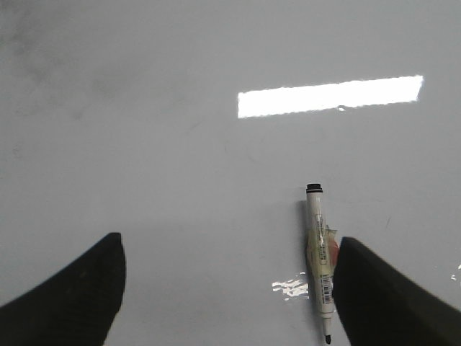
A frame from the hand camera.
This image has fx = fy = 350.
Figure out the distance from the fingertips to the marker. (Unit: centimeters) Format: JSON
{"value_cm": 22.6}
